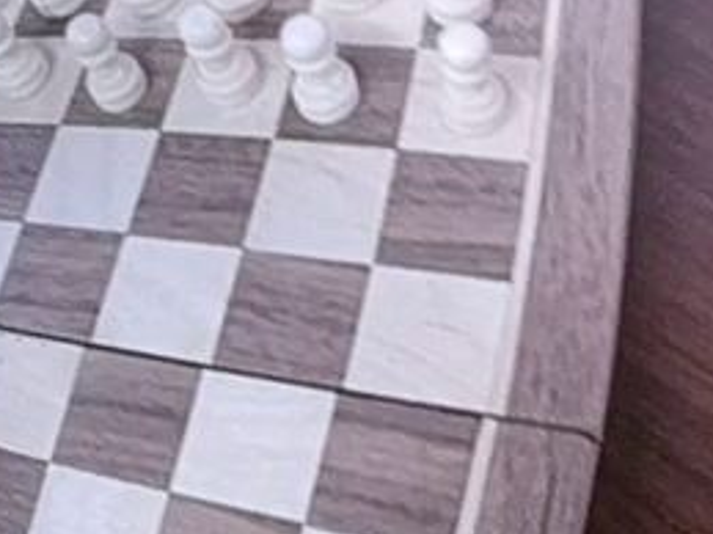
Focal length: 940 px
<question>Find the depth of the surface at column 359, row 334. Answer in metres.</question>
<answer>0.200</answer>
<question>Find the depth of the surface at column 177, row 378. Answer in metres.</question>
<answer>0.203</answer>
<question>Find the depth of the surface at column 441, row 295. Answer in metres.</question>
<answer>0.200</answer>
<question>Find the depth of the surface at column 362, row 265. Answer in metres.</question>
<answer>0.206</answer>
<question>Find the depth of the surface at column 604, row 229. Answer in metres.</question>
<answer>0.199</answer>
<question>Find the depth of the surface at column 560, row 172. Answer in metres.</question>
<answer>0.207</answer>
